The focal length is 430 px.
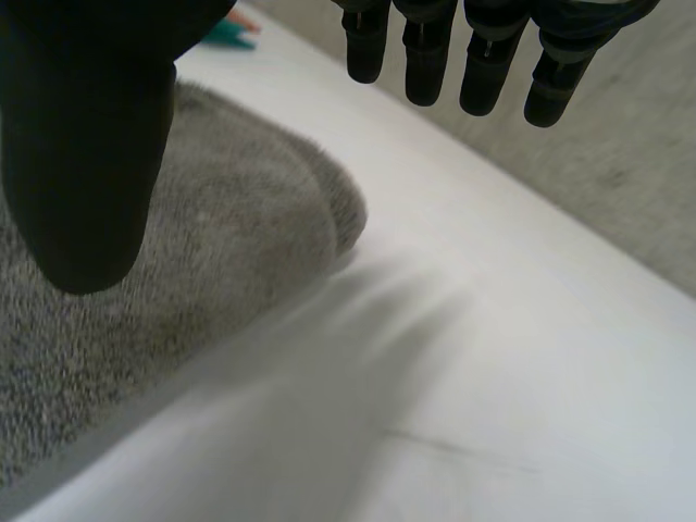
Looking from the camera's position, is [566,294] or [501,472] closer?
[501,472]

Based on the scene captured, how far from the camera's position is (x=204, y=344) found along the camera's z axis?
0.18 m

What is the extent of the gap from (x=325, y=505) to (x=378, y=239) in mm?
190

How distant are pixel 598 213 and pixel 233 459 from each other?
0.58m

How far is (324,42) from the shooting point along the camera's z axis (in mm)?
765

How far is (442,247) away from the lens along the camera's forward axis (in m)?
0.34

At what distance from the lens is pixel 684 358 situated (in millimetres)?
373

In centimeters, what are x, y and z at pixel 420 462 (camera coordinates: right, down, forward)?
(3.2, 8.8, 18.2)

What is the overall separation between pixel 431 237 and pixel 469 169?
0.818 feet

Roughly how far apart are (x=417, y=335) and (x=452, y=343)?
25 millimetres

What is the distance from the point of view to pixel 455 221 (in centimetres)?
39.5

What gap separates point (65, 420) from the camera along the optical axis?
0.14 m

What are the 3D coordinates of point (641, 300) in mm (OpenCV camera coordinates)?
(310, 45, 444)

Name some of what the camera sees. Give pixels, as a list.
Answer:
- towel (196, 251)

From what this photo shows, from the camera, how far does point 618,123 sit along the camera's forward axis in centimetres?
53.5

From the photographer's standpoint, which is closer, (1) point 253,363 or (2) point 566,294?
(1) point 253,363

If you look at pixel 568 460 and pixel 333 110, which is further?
pixel 333 110

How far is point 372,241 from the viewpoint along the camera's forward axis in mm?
305
